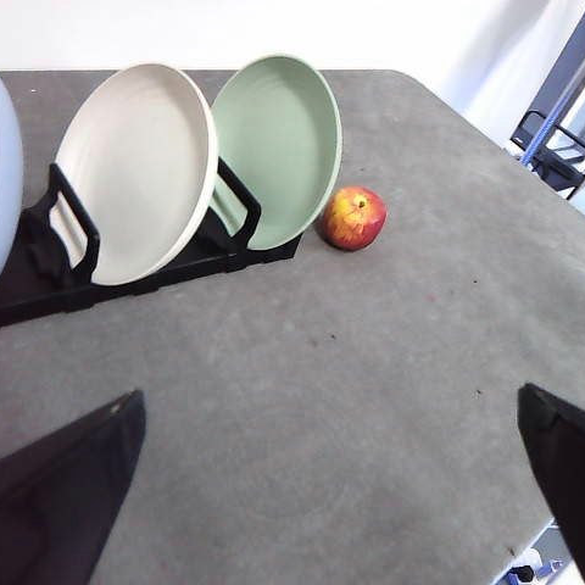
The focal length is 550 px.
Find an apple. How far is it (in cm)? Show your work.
Location: (355, 212)
Edge pixels: (338, 247), (367, 189)
Size in pixels = sqrt((367 - 338)^2 + (247 - 189)^2) = 65 px
Actual size: about 7.6 cm
Depth = focal length * actual size / size in pixels = 550 * 7.6 / 65 = 64.3 cm
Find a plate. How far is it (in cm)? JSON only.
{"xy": [138, 151], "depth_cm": 51.5}
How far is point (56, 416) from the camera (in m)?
0.417
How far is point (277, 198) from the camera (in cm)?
58.8
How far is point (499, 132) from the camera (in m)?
1.650
